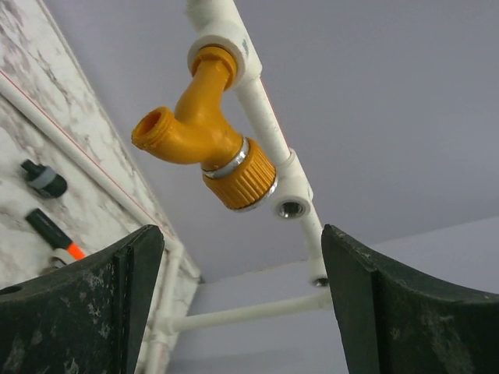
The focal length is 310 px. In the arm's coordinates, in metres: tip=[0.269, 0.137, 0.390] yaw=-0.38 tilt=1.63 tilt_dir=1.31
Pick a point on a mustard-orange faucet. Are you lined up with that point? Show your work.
Mustard-orange faucet: pixel (195, 134)
Going straight down, the gripper lands: left of the image
Offset right in the image: about -0.044 m, ignoring height (the point only appears right of the landing spot because of the viewpoint)
Offset up in the image: about 0.022 m
Image right, in the arm's axes = (cos(yaw), sin(yaw)) = (cos(-0.38), sin(-0.38)) = (0.929, -0.371)
Image up, in the arm's axes = (-sin(yaw), cos(yaw)) = (0.371, 0.929)
Move = offset right * image right + offset up * image up = -0.044 * (0.929, -0.371) + 0.022 * (0.371, 0.929) = (-0.033, 0.037) m
Goal = tip + move = (0.269, 0.137) + (-0.033, 0.037) = (0.236, 0.174) m
Length of the move = sqrt((-0.033)^2 + 0.037^2) = 0.050 m
Lined up (within 0.02 m)? 0.050 >= 0.02, so no
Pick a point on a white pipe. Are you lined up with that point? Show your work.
White pipe: pixel (321, 300)
Going straight down, the gripper lands: left of the image
Offset right in the image: about 0.371 m
Offset up in the image: about 0.150 m
Image right, in the arm's axes = (cos(yaw), sin(yaw)) = (cos(-0.38), sin(-0.38)) = (0.929, -0.371)
Image up, in the arm's axes = (-sin(yaw), cos(yaw)) = (0.371, 0.929)
Move = offset right * image right + offset up * image up = 0.371 * (0.929, -0.371) + 0.150 * (0.371, 0.929) = (0.400, 0.002) m
Goal = tip + move = (0.269, 0.137) + (0.400, 0.002) = (0.669, 0.139) m
Length of the move = sqrt(0.400^2 + 0.002^2) = 0.400 m
Lined up (within 0.02 m)? 0.400 >= 0.02, so no
